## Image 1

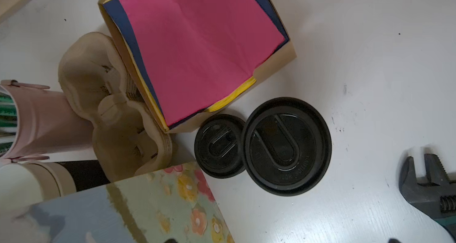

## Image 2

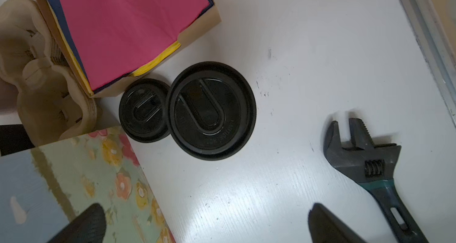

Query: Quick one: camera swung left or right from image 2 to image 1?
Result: left
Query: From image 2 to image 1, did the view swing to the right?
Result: no
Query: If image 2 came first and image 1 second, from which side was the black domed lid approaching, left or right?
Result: left
